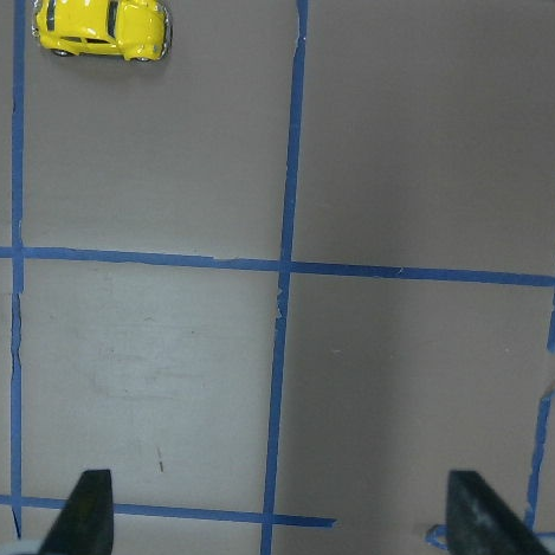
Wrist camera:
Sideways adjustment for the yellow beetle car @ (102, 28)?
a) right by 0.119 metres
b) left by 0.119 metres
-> b) left by 0.119 metres
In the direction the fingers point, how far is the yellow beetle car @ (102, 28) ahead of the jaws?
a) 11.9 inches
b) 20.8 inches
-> a) 11.9 inches
